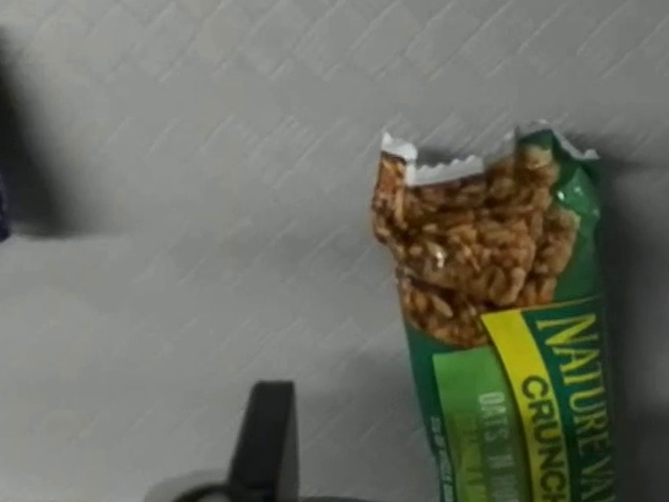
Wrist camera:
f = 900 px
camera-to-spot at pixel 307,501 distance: 22.3 centimetres
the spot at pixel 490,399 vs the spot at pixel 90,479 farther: The spot at pixel 90,479
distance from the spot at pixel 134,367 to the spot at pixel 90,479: 3.5 centimetres
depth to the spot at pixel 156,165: 20.2 centimetres
